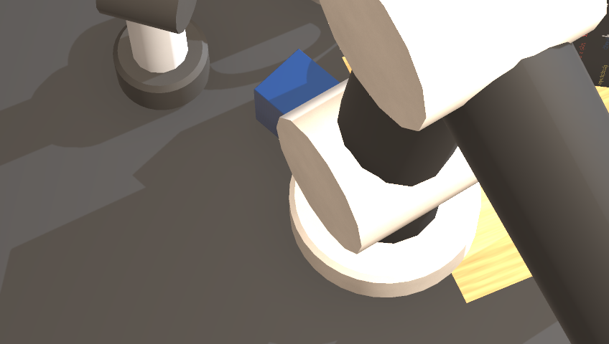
Could you work out the distance between pixel (448, 261) and pixel (73, 16)? [inches] Round it.
=> The distance is about 14 inches.
Judging from the image, how far is pixel (168, 9) from pixel (478, 193)? [inches] Round it.
=> Around 10 inches.
Could you estimate how far pixel (304, 112) is from the camera? [inches] Round it.
=> It's 44 inches away.
For the log: distance between pixel (426, 132) and pixel (603, 89)? [inches] Round it.
=> Around 13 inches.
